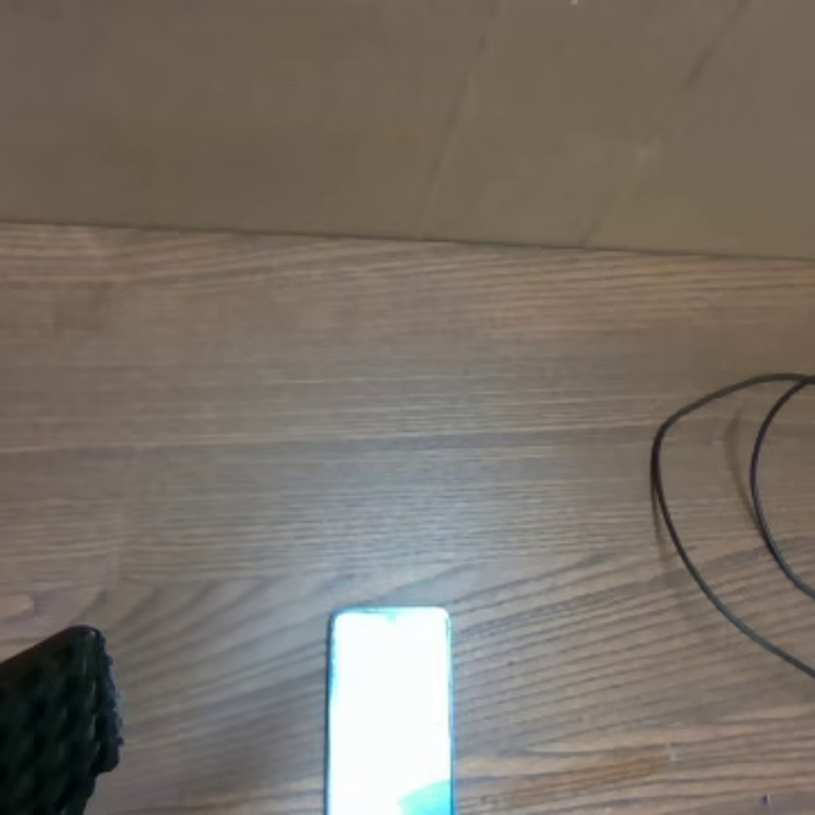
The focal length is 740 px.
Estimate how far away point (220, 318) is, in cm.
51.9
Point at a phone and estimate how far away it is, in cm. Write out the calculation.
Pixel: (390, 659)
Edges: (329, 710), (451, 710)
Apparent size = 451 − 329 = 122 px
Real size ≈ 7.5 cm
Depth = focal length × real size ÷ apparent size = 740 × 7.5 ÷ 122 = 45.5 cm
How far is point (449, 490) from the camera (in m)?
0.518
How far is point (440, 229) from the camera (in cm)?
57.5
